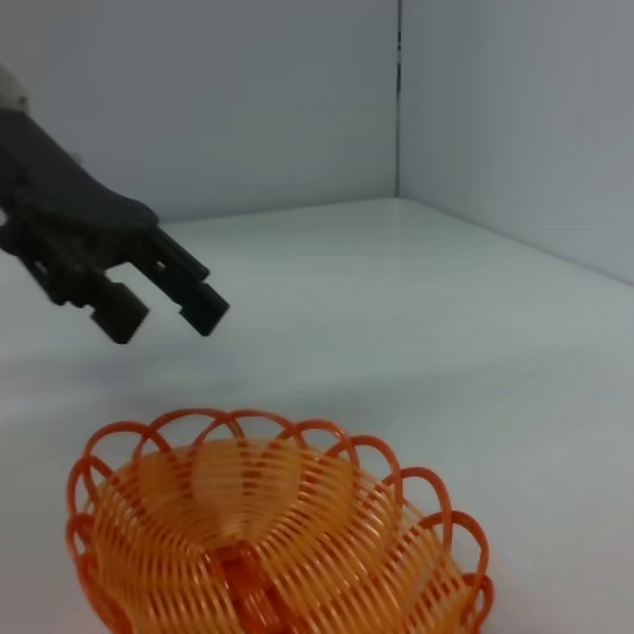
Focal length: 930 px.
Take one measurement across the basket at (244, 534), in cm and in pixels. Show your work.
Real size ≈ 13.4 cm
Opposite edges: (68, 522), (475, 522)
Apparent size = 475 − 68 = 407 px
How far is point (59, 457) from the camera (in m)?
0.438
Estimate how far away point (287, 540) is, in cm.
35.1
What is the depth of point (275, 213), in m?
0.896
